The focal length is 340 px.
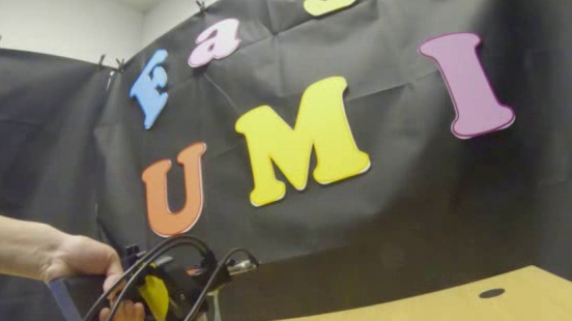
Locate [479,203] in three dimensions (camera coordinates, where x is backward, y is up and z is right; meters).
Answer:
(-0.628, -0.097, 0.417)

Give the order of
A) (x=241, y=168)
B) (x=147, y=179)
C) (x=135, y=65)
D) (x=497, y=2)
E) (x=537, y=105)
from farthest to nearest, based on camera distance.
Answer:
(x=135, y=65), (x=147, y=179), (x=241, y=168), (x=497, y=2), (x=537, y=105)

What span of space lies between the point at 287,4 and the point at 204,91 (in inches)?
18.39

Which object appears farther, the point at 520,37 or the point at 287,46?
the point at 287,46

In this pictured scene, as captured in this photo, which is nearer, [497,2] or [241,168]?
[497,2]

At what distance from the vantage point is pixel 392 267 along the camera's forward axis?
2.314 feet

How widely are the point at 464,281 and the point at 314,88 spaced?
27.86 inches

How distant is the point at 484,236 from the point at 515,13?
67.6cm

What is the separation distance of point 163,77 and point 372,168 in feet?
3.609

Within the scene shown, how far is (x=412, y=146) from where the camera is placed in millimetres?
720

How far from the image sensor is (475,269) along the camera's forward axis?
0.614m

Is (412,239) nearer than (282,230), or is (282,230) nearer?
(412,239)

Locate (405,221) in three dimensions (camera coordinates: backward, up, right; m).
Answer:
(-0.704, -0.154, 0.269)

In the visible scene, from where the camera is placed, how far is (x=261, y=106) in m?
1.033

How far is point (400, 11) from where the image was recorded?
867 mm

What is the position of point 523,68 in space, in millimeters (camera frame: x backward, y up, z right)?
(-613, 279, 529)

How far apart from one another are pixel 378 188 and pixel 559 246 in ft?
1.463

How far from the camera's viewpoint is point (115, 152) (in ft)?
4.723

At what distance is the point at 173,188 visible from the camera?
3.747 ft

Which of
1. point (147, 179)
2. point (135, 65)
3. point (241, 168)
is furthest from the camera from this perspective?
point (135, 65)

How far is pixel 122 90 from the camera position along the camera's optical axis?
1585 mm

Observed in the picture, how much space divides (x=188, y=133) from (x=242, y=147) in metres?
0.294

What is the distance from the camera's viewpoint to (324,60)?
0.962m
